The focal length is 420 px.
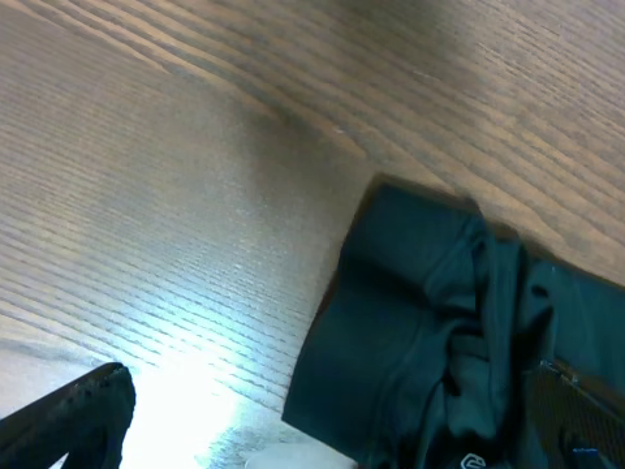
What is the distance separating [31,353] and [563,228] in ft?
1.189

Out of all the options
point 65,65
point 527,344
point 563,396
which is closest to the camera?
point 563,396

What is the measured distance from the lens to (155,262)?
268mm

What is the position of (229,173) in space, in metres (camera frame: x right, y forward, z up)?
(-0.052, 0.272, 0.038)

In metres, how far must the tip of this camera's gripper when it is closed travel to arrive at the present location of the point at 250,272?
0.184

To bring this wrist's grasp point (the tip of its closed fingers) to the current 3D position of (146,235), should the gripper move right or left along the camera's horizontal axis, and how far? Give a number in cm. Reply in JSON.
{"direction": "left", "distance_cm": 10.6}

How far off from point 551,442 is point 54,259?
10.71 inches

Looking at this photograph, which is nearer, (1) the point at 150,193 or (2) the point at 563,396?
(2) the point at 563,396

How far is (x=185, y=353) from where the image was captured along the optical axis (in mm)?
271

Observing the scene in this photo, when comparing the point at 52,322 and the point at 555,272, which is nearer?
the point at 52,322

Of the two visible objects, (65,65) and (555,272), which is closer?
(65,65)

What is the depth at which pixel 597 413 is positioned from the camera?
0.070 m

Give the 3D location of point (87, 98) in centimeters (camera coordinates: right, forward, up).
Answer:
(-13.6, 26.2, 8.3)

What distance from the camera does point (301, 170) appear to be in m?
0.277

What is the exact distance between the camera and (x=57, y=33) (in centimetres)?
25.9

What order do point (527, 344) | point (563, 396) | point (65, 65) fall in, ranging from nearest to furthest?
point (563, 396) < point (65, 65) < point (527, 344)

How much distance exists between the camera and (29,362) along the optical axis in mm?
261

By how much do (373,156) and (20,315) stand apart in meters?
0.239

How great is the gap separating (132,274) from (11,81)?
0.134 meters

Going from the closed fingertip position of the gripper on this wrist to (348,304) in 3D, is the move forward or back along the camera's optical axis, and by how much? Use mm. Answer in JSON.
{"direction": "forward", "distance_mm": 182}

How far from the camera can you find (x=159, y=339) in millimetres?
269

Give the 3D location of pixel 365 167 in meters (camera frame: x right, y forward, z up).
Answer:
(0.035, 0.281, 0.045)

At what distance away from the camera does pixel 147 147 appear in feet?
0.873

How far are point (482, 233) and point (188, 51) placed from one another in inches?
8.83

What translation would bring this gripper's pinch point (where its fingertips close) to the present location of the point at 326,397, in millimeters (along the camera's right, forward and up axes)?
(6, 181, -73)

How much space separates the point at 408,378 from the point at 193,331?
0.141 metres

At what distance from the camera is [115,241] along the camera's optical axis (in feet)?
0.868
